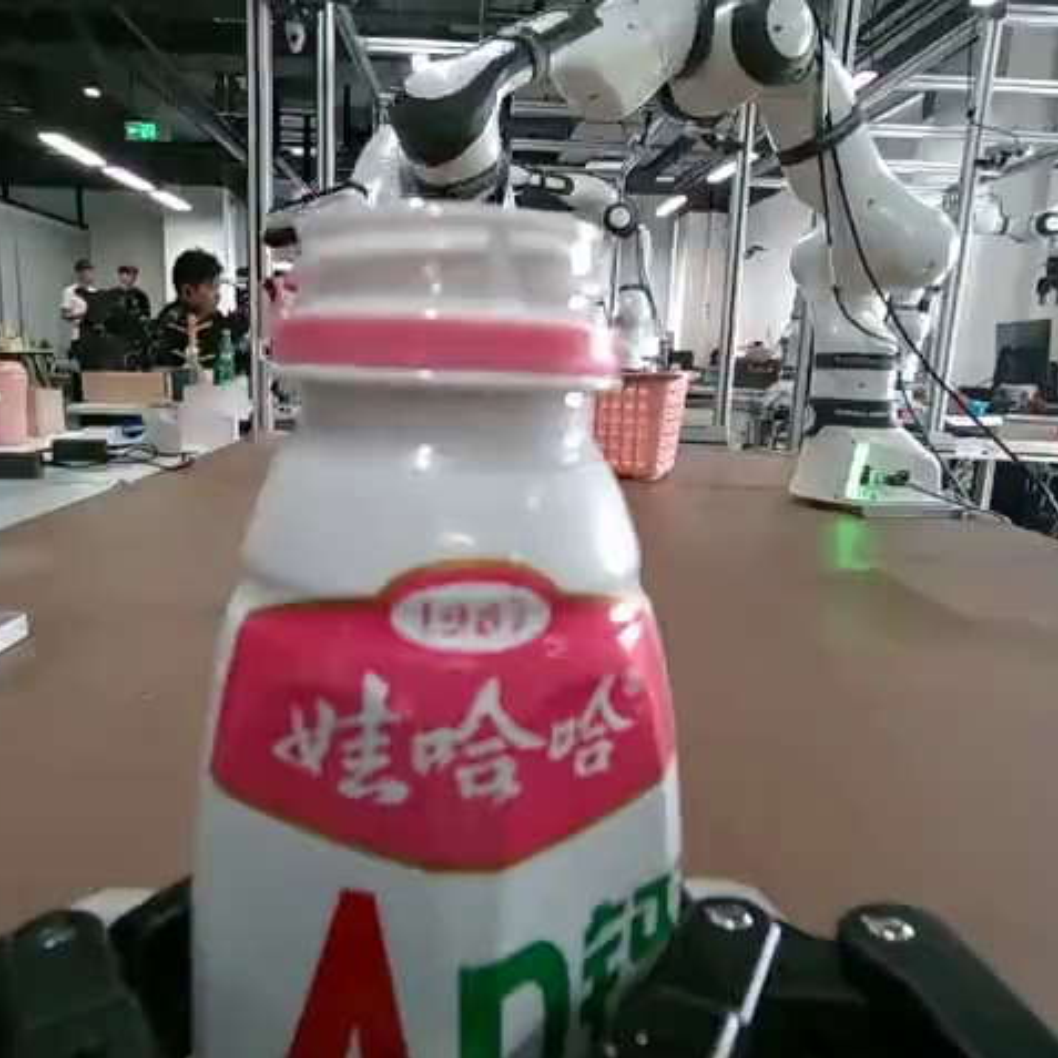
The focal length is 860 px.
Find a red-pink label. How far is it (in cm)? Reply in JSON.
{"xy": [455, 719], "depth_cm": 8.3}
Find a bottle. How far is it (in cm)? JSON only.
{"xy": [440, 848], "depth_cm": 8.3}
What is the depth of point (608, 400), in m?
1.391
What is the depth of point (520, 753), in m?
0.085
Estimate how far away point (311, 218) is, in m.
0.090
